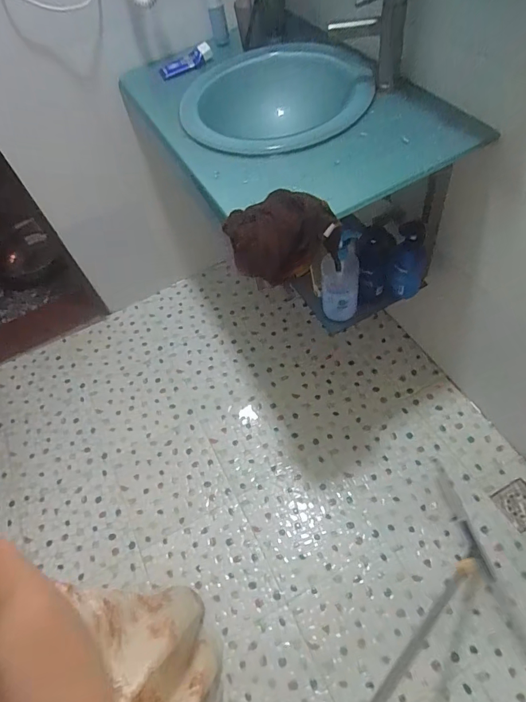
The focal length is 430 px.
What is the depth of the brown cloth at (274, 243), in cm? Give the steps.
Opposite edges: (233, 257), (336, 216)
Real span ≈ 19.4 cm
Span in the image = √((336 - 233)² + (257 - 216)²) = 111 px
Distance = focal length · real span / span in the image = 430 · 19.4 / 111 = 75.2 cm
